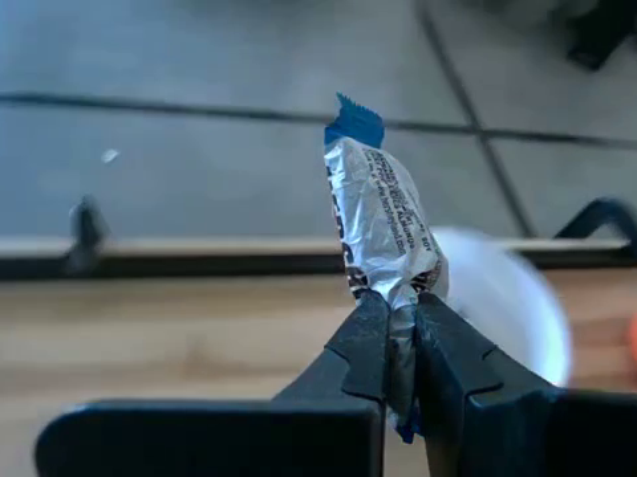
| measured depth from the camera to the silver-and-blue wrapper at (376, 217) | 0.09 m. |
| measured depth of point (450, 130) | 2.08 m. |
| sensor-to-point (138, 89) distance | 1.89 m. |
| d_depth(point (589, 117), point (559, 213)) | 0.57 m. |
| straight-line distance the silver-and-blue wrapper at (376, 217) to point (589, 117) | 2.91 m. |
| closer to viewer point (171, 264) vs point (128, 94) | Point (171, 264). |
